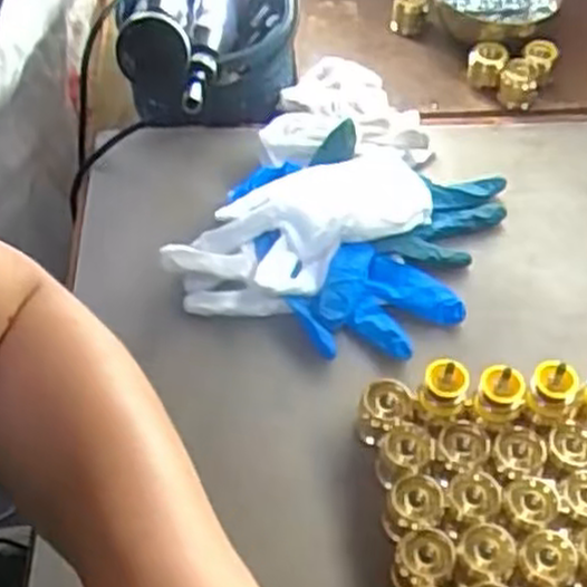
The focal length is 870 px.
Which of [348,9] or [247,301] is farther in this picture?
[348,9]

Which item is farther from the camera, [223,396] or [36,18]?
[36,18]

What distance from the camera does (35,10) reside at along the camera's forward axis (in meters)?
0.660

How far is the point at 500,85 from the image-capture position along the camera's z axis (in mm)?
717

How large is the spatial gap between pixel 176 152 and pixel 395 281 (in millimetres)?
210

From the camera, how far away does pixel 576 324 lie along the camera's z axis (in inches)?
22.46

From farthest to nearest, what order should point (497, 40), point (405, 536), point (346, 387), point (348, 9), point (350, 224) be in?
point (348, 9) → point (497, 40) → point (350, 224) → point (346, 387) → point (405, 536)

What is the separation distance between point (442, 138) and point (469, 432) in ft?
0.919

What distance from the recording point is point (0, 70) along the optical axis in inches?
24.88

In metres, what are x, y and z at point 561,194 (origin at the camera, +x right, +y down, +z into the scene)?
(0.202, -0.074, 0.649)

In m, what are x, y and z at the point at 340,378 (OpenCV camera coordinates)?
(0.029, 0.053, 0.535)

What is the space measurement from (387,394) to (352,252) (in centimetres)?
11.9

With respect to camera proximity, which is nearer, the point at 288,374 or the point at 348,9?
the point at 288,374

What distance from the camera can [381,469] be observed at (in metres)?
0.493

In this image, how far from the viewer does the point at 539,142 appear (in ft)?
2.264

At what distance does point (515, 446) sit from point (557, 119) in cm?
33.4

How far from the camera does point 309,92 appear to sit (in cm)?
70.6

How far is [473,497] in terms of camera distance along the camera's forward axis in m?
0.466

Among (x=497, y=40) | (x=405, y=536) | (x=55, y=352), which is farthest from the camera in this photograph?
(x=497, y=40)

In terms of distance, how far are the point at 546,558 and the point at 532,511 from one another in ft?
0.090

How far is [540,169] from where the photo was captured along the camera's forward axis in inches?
26.19

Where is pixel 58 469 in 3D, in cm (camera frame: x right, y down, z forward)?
(-8.7, 6.6, 32.6)

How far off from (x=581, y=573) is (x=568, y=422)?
3.55 inches
